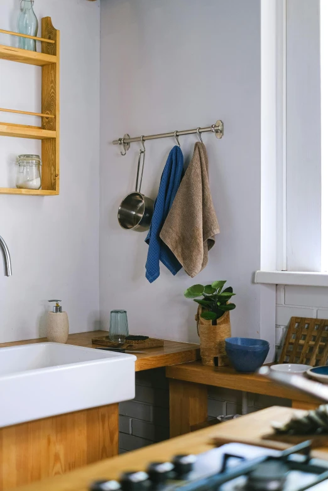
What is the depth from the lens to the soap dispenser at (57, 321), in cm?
223.2
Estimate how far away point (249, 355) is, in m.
1.927
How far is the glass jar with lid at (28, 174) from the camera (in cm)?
228.3
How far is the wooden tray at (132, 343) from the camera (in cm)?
219.7
